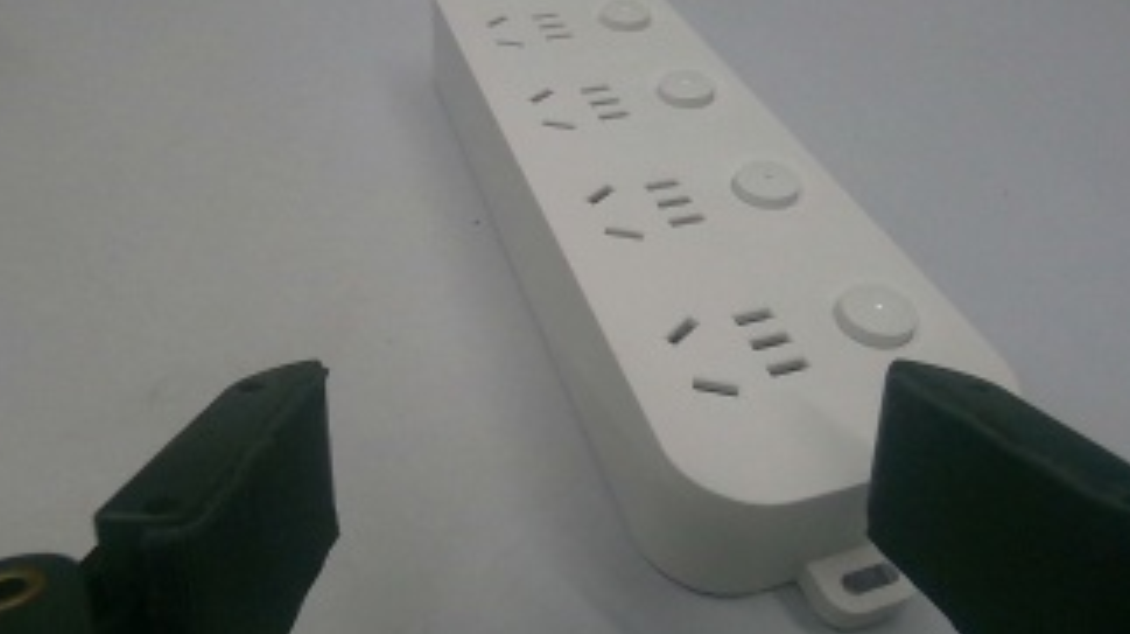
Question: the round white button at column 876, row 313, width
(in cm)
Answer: approx. 1.4 cm

